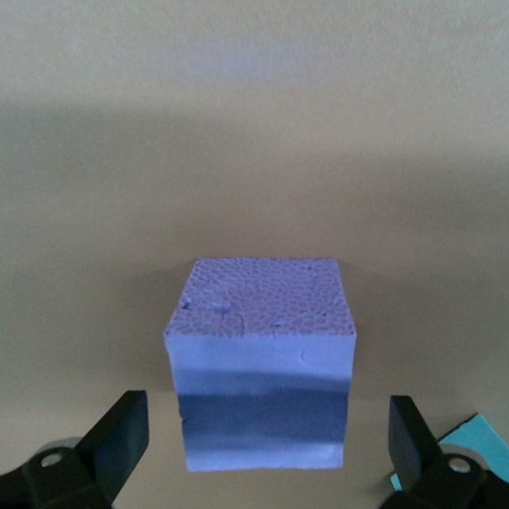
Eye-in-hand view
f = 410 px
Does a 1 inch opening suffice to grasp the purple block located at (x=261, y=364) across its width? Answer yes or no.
no
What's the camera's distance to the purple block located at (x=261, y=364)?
approx. 5.1 inches
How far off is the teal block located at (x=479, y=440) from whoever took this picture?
approx. 8.8 inches
